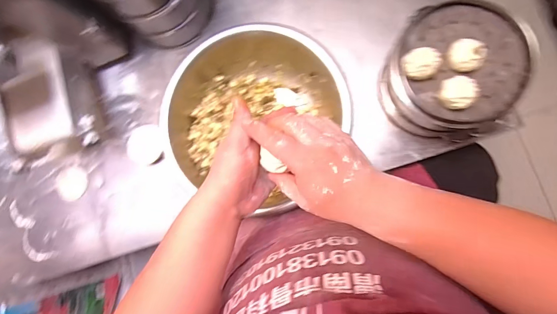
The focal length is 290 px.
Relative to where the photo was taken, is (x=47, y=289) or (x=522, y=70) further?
(x=47, y=289)

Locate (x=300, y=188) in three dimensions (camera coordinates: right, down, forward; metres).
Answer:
(0.021, 0.030, 0.281)

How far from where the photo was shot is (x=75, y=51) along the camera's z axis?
0.579 metres

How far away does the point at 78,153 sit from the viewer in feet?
2.164

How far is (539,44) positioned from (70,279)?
2.268 m

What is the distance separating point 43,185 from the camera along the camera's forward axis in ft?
2.171

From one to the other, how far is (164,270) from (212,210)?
3.00 inches

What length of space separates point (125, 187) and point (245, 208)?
1.415 ft

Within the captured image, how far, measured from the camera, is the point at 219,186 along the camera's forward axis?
29.7cm

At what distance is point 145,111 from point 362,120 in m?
0.461

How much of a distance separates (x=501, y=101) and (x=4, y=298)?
4.897 feet

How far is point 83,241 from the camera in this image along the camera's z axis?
25.56 inches

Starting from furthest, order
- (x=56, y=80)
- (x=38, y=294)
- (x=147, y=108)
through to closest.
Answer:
(x=38, y=294), (x=147, y=108), (x=56, y=80)

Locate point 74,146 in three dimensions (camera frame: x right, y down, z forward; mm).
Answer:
(-453, -23, 653)

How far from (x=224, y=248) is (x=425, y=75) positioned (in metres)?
0.361

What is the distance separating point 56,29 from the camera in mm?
530

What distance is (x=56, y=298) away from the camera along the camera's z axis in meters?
1.162

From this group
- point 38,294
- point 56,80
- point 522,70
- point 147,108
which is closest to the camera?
point 522,70

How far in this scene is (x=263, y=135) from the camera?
0.924ft

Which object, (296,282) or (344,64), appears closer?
(296,282)

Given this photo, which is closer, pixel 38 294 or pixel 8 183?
pixel 8 183

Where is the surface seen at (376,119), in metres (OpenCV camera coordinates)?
(0.188, -0.072, 0.564)

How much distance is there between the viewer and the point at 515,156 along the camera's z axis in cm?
120.4
